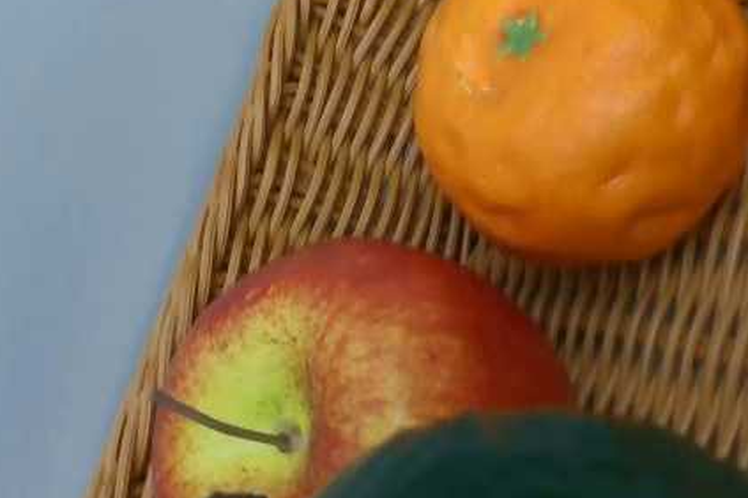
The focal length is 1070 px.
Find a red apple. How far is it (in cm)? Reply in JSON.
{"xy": [338, 368], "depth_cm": 17.0}
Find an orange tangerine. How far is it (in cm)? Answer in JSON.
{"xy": [587, 83], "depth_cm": 18.1}
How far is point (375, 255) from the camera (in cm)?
18.3
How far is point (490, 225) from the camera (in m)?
0.20
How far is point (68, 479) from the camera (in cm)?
23.3
